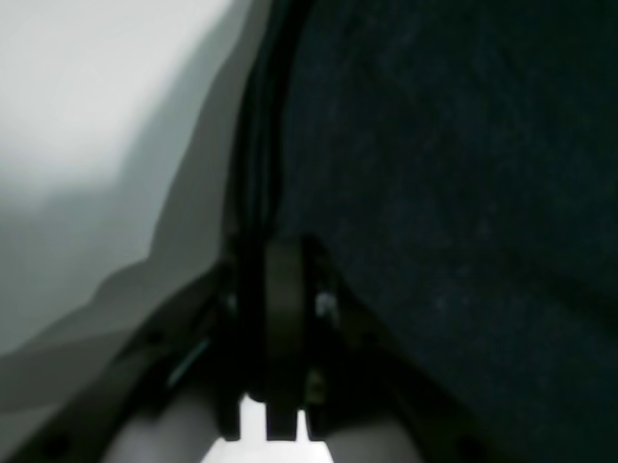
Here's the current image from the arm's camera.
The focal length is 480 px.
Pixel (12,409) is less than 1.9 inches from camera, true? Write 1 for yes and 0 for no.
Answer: 0
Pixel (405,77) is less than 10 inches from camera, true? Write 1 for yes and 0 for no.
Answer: 1
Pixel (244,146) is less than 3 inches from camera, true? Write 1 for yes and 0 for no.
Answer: 0
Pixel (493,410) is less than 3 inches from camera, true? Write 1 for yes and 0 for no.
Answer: 0
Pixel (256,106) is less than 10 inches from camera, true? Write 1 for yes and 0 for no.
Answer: 1
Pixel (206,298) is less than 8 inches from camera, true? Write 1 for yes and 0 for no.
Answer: 1
